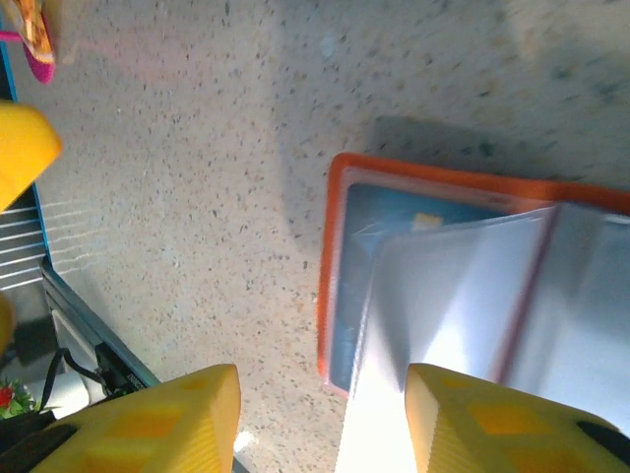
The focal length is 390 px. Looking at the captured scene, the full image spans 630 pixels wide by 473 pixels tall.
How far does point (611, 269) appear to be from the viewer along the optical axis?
9.6cm

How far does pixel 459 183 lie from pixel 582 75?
40 mm

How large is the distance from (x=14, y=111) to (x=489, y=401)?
146 mm

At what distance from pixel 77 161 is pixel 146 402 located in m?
0.360

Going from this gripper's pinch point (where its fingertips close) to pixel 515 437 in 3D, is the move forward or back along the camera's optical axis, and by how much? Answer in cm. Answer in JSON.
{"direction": "back", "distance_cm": 3.3}

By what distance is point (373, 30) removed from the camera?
13.3cm

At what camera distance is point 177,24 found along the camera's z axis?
0.672 feet

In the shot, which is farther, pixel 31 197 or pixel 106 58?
pixel 31 197

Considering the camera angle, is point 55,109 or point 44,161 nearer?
point 44,161

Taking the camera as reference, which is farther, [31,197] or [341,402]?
[31,197]

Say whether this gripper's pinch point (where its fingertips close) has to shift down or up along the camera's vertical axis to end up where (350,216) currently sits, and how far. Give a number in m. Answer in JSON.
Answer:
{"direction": "up", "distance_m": 0.043}

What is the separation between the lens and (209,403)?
0.072 m

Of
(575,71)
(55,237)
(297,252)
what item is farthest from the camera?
(55,237)

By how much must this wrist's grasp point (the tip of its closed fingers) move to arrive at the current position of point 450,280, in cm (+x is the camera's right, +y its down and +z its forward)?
(3.8, -2.3, 2.1)

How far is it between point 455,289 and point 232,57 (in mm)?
147

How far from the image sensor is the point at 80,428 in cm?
6.3

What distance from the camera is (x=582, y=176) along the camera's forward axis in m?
0.104

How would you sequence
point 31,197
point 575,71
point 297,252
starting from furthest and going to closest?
point 31,197, point 297,252, point 575,71

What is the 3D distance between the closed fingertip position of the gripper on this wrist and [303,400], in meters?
0.133

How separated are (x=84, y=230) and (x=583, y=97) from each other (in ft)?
1.405

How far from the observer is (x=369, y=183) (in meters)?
0.128

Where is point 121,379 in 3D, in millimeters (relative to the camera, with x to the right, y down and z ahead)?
(-205, 146, 402)

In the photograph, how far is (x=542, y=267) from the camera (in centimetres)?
10.8

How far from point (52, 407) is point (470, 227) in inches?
23.44

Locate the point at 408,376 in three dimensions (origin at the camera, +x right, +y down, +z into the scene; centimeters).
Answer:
(2.1, 3.2, 9.0)

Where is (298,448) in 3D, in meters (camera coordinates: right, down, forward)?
(-0.011, 0.124, 0.229)

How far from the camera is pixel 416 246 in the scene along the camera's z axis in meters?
0.110
